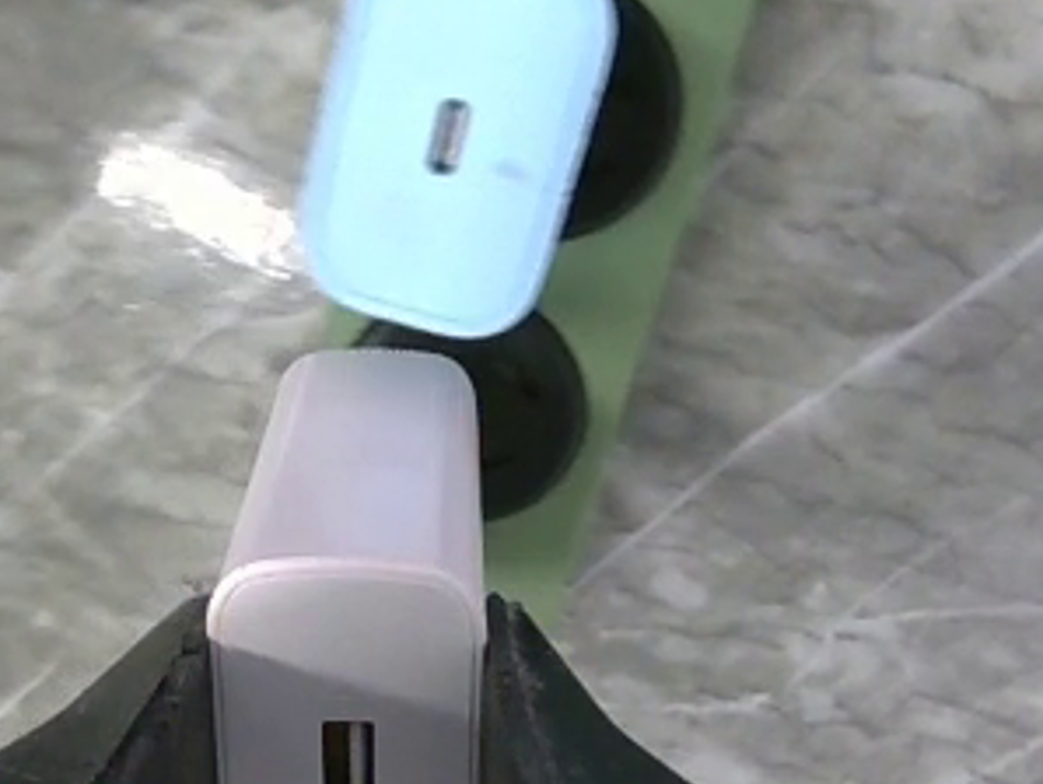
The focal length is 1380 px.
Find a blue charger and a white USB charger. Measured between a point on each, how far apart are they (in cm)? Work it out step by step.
Blue charger: pixel (470, 61), depth ~ 14.4 cm
White USB charger: pixel (348, 603), depth ~ 12.5 cm
Offset in the image plane ~ 5.6 cm
Depth offset = 14.4 - 12.5 = 1.9 cm
Total distance = sqrt(offset in the image plane**2 + depth offset**2) = sqrt(5.6**2 + 1.9**2) = 5.9 cm
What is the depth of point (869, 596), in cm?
23.5
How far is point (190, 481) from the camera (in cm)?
25.0
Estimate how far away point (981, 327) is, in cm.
21.6
